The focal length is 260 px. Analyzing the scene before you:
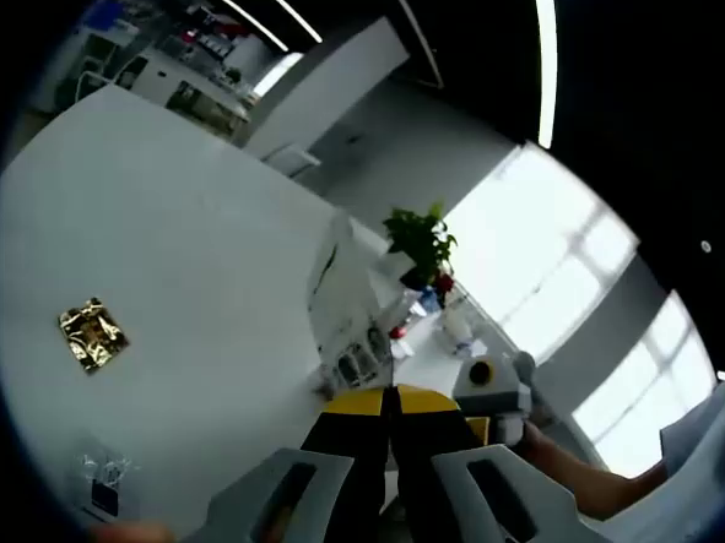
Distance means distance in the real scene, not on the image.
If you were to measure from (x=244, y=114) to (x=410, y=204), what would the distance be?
1.993 metres

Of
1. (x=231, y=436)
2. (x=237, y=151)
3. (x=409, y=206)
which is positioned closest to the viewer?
(x=231, y=436)

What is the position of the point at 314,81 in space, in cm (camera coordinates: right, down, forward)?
(-52.6, -191.4, 208.4)

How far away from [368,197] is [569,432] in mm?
3381

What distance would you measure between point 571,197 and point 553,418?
2252 mm

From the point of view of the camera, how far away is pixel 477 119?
2555 millimetres

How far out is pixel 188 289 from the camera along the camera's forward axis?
276 millimetres

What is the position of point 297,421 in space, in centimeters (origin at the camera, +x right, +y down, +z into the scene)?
(-7.7, 16.8, 25.4)

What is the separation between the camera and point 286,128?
2.389 m

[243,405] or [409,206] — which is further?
[409,206]

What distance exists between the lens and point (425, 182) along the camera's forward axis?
2.728 metres

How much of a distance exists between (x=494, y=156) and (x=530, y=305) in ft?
5.501

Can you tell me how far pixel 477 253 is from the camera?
2.409 meters

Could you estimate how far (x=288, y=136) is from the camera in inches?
98.37

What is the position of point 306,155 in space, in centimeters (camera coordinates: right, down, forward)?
(-30.2, -60.3, 123.7)

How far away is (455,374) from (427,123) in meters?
3.034

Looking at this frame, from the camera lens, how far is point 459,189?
2563 millimetres

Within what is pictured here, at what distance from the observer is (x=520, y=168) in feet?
7.516

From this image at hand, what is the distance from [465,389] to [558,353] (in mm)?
2420

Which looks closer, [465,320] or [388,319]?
[388,319]

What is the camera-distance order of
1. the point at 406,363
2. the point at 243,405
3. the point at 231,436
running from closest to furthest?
the point at 231,436 → the point at 243,405 → the point at 406,363

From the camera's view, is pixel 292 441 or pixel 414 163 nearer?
pixel 292 441

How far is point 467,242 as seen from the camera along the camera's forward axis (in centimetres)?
246.3
